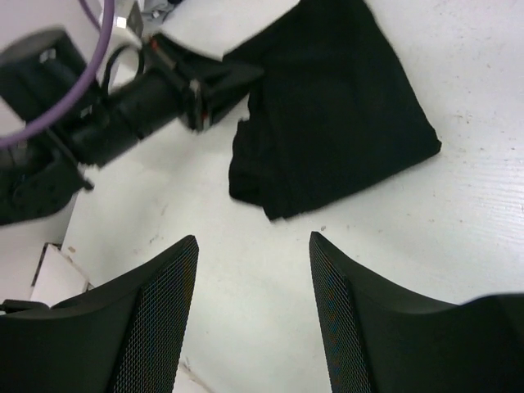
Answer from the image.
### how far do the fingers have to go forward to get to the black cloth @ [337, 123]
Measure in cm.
17.8 centimeters.

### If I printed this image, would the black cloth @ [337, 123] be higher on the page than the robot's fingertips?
Yes.

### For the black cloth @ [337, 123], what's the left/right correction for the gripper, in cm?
7.9 centimeters to the right.

